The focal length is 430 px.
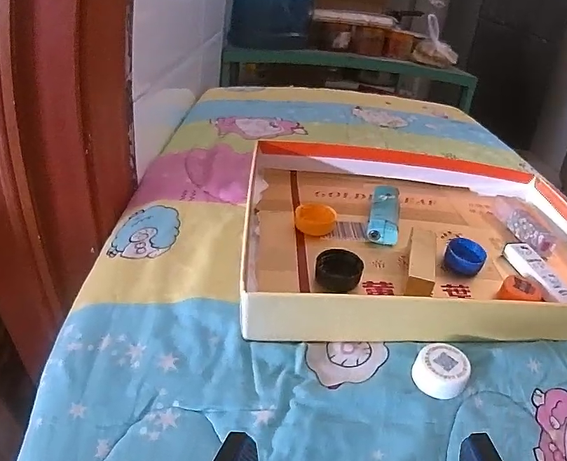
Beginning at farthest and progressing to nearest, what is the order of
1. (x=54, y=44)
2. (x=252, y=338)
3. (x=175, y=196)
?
(x=175, y=196) > (x=54, y=44) > (x=252, y=338)

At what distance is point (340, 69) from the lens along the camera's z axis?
2147 mm

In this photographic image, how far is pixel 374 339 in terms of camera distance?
0.228 metres

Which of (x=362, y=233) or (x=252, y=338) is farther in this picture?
(x=362, y=233)

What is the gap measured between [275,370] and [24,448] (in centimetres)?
13.7

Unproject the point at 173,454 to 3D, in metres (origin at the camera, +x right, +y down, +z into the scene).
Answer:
(-0.051, 0.093, 0.166)

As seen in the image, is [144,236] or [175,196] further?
[175,196]

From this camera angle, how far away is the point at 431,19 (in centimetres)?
126.5

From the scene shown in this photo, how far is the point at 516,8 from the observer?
192.4 cm

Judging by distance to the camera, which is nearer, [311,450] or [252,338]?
[311,450]

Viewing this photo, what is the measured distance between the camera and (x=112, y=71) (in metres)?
0.319

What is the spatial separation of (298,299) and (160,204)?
7.61 inches

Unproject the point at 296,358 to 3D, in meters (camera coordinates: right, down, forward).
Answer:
(0.006, 0.066, 0.218)

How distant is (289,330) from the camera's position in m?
0.223

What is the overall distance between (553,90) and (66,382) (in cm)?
286.9

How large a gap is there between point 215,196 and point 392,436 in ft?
0.856

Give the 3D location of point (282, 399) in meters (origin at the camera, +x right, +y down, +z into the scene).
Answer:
(-0.002, 0.079, 0.194)

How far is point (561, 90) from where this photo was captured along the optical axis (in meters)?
2.174

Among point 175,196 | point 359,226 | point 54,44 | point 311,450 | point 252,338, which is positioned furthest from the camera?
point 175,196

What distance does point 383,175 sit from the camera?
422 mm

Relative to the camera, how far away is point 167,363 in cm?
21.1

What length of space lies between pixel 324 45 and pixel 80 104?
118.4 cm

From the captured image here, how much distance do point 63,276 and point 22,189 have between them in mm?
90
